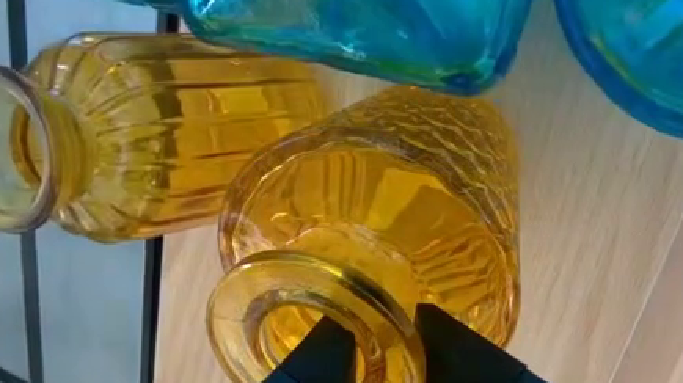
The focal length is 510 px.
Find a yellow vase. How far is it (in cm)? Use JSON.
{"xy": [369, 220], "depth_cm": 11.0}
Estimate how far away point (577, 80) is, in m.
0.160
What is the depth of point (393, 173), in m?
0.111
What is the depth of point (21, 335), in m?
1.742
